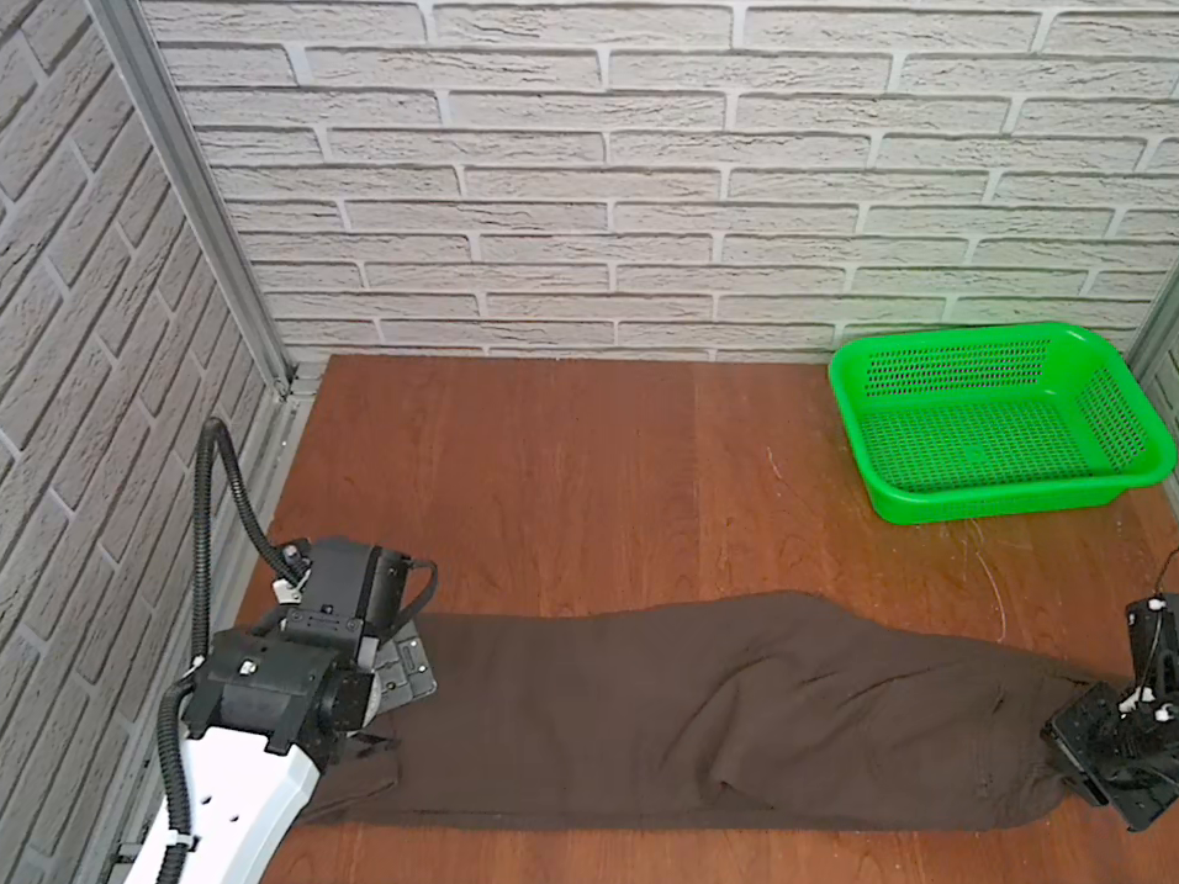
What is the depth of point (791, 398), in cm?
123.0
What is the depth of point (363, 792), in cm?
85.3
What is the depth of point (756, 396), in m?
1.237
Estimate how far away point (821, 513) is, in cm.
110.7
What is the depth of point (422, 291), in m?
1.181
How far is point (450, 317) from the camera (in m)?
1.213
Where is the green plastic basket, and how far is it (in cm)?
(985, 419), 119.9 cm
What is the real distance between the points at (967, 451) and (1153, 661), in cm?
53.7
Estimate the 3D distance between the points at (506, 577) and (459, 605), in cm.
6.3
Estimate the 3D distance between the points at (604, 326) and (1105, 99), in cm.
65.6
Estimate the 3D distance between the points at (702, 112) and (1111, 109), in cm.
45.6
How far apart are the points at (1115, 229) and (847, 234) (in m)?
0.337
